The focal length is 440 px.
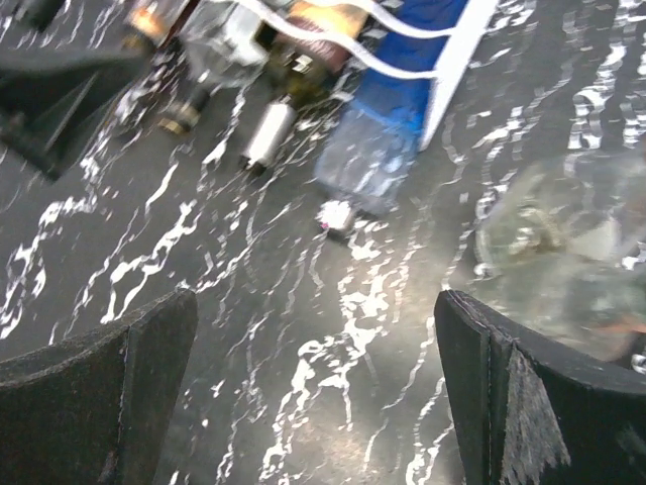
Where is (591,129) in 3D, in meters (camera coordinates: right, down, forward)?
(0.279, -0.117, 0.440)

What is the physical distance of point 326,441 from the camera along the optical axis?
0.413 meters

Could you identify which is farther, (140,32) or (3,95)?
(140,32)

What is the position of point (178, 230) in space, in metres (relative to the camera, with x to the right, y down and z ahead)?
(-0.153, -0.012, 0.468)

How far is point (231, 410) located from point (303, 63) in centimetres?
34.1

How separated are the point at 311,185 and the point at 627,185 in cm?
29.7

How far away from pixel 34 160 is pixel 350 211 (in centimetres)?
24.7

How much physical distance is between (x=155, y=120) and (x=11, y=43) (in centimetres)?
21.4

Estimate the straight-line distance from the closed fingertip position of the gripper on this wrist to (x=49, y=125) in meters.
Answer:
0.174

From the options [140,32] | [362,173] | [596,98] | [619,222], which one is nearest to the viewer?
[619,222]

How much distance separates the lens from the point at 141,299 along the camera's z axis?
45.8 centimetres

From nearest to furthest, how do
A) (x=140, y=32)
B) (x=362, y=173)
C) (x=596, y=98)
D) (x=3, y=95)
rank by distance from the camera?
1. (x=3, y=95)
2. (x=140, y=32)
3. (x=362, y=173)
4. (x=596, y=98)

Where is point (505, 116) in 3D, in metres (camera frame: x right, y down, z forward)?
(0.192, -0.132, 0.453)

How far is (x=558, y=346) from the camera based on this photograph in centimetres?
9.6

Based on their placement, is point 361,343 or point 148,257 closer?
point 361,343

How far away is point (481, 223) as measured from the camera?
1.425 feet

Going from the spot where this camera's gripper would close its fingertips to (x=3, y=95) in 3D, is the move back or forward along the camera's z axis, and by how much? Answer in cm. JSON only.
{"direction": "forward", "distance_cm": 5.3}

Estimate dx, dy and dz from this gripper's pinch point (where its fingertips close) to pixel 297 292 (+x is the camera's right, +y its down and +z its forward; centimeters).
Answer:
(-2.4, 3.1, 29.3)

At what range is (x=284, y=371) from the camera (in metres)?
0.430

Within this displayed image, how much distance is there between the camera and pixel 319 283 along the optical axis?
0.442 metres

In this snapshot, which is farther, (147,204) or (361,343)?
(147,204)

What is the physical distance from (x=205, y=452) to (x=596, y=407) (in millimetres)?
434

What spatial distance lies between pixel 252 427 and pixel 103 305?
0.658 ft

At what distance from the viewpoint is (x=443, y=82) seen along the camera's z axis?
0.354 meters

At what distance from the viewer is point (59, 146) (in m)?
0.233

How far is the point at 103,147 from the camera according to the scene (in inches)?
19.54

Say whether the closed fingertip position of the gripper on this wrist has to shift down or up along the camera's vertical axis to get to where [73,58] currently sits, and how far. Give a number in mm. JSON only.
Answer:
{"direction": "up", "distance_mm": 108}
